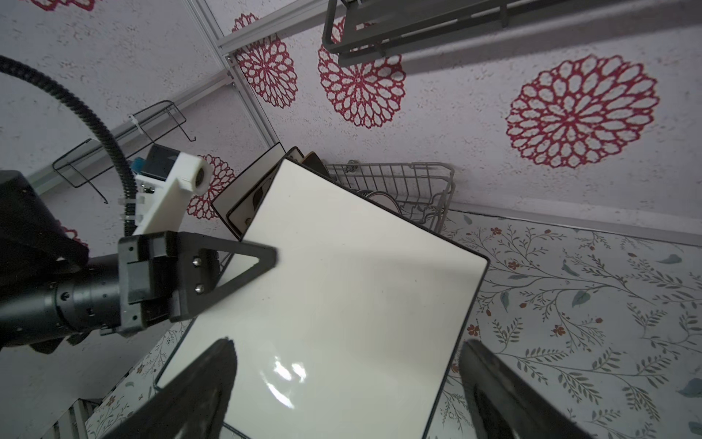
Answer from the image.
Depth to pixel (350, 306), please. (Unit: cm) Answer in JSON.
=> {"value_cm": 22}
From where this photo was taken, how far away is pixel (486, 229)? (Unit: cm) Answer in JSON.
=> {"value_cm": 49}
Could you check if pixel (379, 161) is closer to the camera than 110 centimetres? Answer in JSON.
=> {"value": true}
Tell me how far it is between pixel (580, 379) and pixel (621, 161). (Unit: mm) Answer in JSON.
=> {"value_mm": 310}
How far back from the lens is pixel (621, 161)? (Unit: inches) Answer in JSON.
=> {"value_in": 15}
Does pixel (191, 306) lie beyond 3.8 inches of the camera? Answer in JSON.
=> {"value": true}
